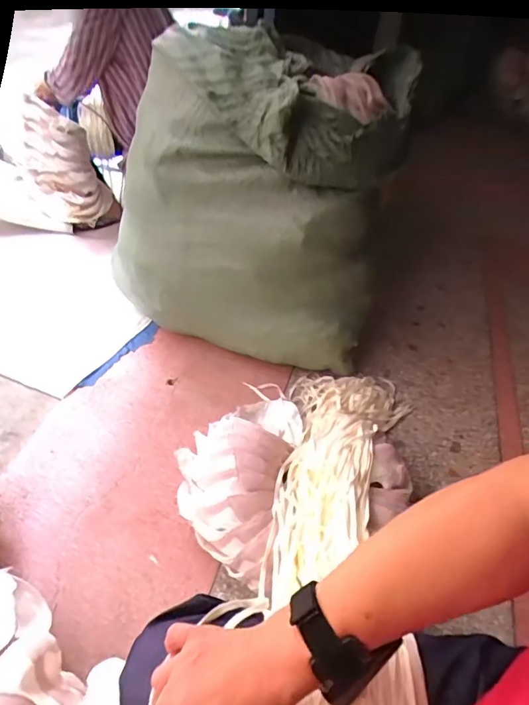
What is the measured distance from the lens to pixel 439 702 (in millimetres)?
364

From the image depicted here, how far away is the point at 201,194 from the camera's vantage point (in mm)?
1034

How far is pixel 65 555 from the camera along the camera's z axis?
0.858 m

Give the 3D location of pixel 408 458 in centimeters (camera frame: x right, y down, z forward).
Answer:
(33.5, 24.7, 107.7)

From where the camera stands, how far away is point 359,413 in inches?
42.64

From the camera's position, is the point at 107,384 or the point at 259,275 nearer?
the point at 259,275

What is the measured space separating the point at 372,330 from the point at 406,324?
163 millimetres

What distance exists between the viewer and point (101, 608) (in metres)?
0.794

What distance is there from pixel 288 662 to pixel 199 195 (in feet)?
3.075

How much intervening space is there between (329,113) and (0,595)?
3.349ft

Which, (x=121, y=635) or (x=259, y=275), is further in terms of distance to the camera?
(x=259, y=275)

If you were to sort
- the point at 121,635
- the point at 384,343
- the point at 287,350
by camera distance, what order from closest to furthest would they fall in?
the point at 121,635, the point at 287,350, the point at 384,343

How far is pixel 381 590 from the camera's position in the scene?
0.950 ft

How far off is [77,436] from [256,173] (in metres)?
0.707

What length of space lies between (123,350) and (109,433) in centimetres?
26.6

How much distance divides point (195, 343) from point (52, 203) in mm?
837

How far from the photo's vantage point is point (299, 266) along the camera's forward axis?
1.062 m

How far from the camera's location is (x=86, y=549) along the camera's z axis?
2.851 ft

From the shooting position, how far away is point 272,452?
0.888 meters

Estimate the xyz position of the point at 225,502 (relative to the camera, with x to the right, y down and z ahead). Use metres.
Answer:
(-0.067, 0.258, 0.791)

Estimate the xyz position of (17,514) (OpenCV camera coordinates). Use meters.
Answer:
(-0.485, 0.318, 0.905)

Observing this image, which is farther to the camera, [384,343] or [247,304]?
[384,343]

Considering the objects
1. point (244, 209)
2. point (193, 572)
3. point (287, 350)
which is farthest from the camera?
point (287, 350)
